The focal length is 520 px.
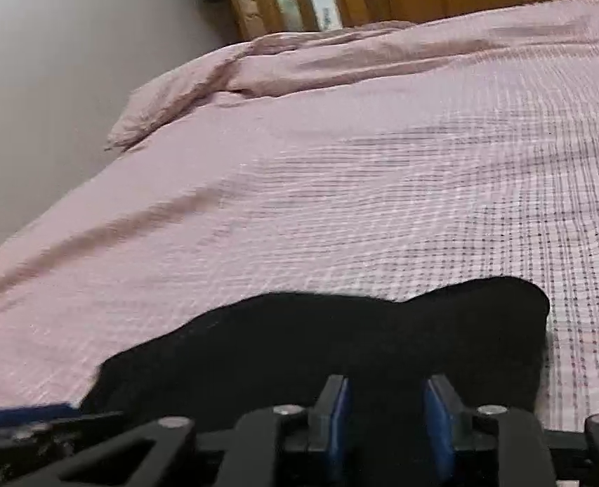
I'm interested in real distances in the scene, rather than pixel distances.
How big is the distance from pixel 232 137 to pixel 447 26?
53.0cm

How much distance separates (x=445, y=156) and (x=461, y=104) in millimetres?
188

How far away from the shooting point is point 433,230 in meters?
0.367

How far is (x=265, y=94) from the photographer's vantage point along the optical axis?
109.8cm

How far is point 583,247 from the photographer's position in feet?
0.936

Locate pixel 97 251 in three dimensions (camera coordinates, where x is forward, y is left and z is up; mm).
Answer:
(562, 230, -7)

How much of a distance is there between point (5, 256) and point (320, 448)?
31.37 inches

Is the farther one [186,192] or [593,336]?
[186,192]

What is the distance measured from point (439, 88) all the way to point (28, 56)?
190.1cm

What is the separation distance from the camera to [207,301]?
386 mm

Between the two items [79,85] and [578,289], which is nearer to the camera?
[578,289]

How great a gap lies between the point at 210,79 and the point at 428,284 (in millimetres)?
998

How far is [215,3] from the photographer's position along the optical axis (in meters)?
3.094

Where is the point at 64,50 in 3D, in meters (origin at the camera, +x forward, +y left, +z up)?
(2.076, 1.084, 0.859)

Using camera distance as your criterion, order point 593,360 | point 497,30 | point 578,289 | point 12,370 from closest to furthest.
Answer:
1. point 593,360
2. point 578,289
3. point 12,370
4. point 497,30

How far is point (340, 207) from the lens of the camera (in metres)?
0.452

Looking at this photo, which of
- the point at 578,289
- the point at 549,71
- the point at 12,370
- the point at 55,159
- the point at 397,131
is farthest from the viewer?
the point at 55,159

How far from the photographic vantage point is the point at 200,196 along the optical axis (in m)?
0.569

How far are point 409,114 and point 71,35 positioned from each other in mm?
2057

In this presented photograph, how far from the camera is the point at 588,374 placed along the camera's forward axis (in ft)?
0.661

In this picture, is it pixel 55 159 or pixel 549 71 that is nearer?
pixel 549 71

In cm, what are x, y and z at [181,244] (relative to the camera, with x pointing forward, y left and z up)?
(50.0, 11.5, 0.0)

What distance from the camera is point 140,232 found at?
562 mm
